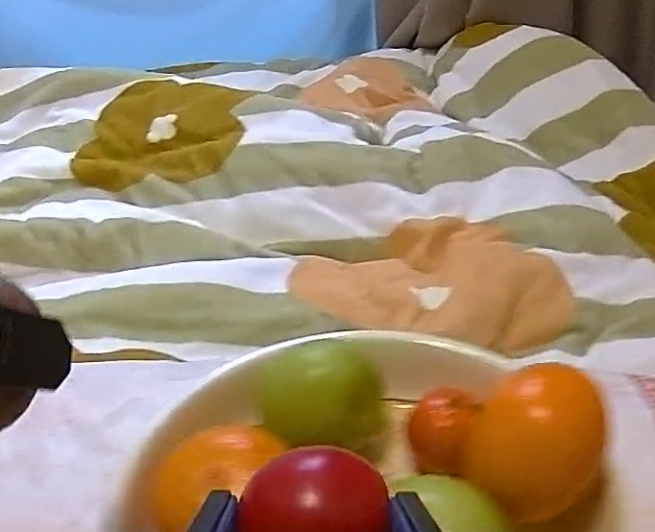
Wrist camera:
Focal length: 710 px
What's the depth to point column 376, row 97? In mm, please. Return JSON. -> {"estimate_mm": 1097}
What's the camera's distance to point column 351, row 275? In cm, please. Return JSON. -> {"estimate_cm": 74.0}
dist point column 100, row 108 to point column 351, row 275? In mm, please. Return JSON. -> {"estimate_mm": 541}
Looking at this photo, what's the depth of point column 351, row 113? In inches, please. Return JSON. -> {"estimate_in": 40.7}
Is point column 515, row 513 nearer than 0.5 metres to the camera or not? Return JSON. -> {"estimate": true}
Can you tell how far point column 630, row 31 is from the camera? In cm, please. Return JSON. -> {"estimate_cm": 129.4}
